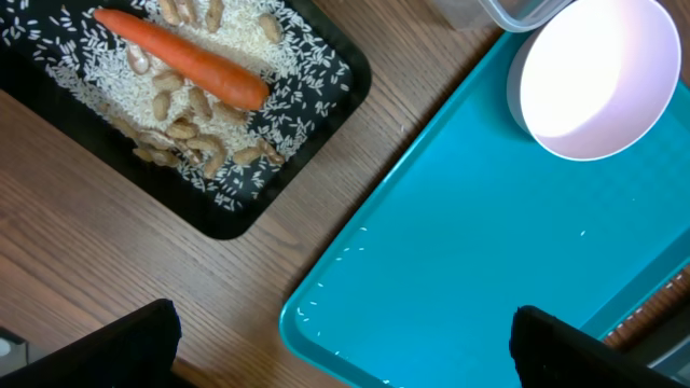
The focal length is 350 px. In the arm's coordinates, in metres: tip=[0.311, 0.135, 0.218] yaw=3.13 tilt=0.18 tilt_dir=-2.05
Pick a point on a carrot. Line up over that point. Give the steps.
Carrot: pixel (219, 75)
Spot straight below the gripper: (324, 159)
Error right in the image ~ -0.077 m
Error up in the image ~ 0.069 m
Image right, in the arm's axes = (cos(yaw), sin(yaw)) = (cos(3.13), sin(3.13)) = (-1.000, 0.012)
Image up, in the arm's axes = (-sin(yaw), cos(yaw)) = (-0.012, -1.000)
Move = error right * image right + error up * image up = -0.077 * (-1.000, 0.012) + 0.069 * (-0.012, -1.000) = (0.076, -0.070) m
Target = tip + move = (0.311, 0.135) + (0.076, -0.070) = (0.387, 0.065) m
Length of the move = sqrt(0.076**2 + (-0.070)**2) = 0.103 m
Lined up to begin with (within 0.02 m)? 0.103 >= 0.02, so no
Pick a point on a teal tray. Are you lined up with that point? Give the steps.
Teal tray: pixel (497, 226)
Spot straight below the gripper: (324, 159)
Error right in the image ~ 0.167 m
Error up in the image ~ -0.066 m
Image right, in the arm's axes = (cos(yaw), sin(yaw)) = (cos(3.13), sin(3.13)) = (-1.000, 0.012)
Image up, in the arm's axes = (-sin(yaw), cos(yaw)) = (-0.012, -1.000)
Move = error right * image right + error up * image up = 0.167 * (-1.000, 0.012) + (-0.066) * (-0.012, -1.000) = (-0.166, 0.068) m
Target = tip + move = (0.311, 0.135) + (-0.166, 0.068) = (0.145, 0.203) m
Length of the move = sqrt((-0.166)**2 + 0.068**2) = 0.179 m
Lined up (within 0.02 m)? 0.179 >= 0.02, so no
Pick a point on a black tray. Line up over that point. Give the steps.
Black tray: pixel (27, 84)
Spot straight below the gripper: (324, 159)
Error right in the image ~ -0.222 m
Error up in the image ~ 0.062 m
Image right, in the arm's axes = (cos(yaw), sin(yaw)) = (cos(3.13), sin(3.13)) = (-1.000, 0.012)
Image up, in the arm's axes = (-sin(yaw), cos(yaw)) = (-0.012, -1.000)
Move = error right * image right + error up * image up = -0.222 * (-1.000, 0.012) + 0.062 * (-0.012, -1.000) = (0.221, -0.065) m
Target = tip + move = (0.311, 0.135) + (0.221, -0.065) = (0.532, 0.070) m
Length of the move = sqrt(0.221**2 + (-0.065)**2) = 0.230 m
Lined up to begin with (within 0.02 m)? 0.230 >= 0.02, so no
